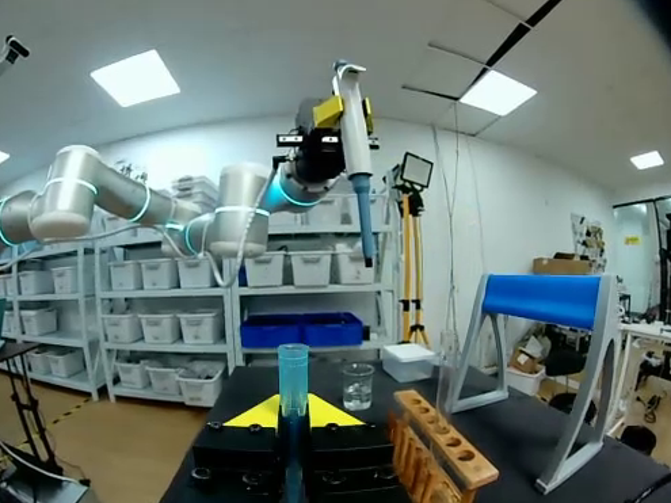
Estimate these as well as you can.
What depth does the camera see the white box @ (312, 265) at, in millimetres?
1893 millimetres.
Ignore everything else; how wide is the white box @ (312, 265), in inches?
9.6 inches.
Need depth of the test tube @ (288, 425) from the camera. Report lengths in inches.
4.1 inches.
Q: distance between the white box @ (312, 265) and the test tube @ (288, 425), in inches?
71.2 inches.
